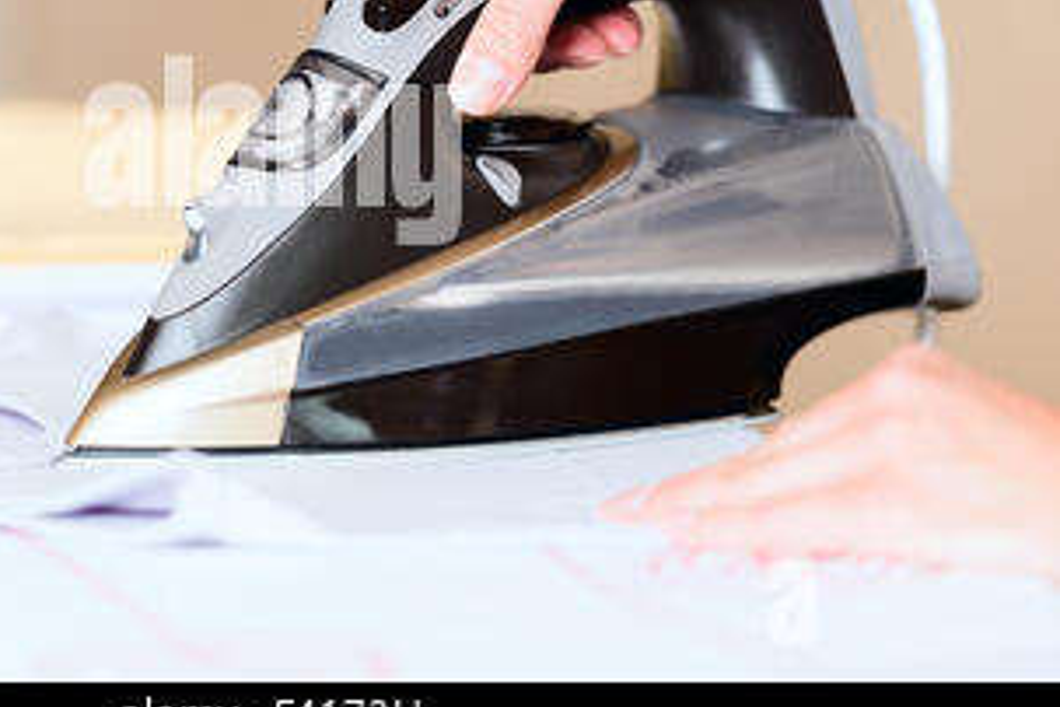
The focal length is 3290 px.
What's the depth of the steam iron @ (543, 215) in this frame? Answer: 103.1cm from the camera.
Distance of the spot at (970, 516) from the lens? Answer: 86.6cm or so.
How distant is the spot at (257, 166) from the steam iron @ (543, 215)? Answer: Just about 9.4cm.
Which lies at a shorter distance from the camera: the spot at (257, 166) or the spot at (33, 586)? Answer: That would be the spot at (33, 586).
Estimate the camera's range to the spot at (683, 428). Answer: Somewhere near 102.9cm.
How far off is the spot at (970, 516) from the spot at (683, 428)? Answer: They're about 17.2cm apart.
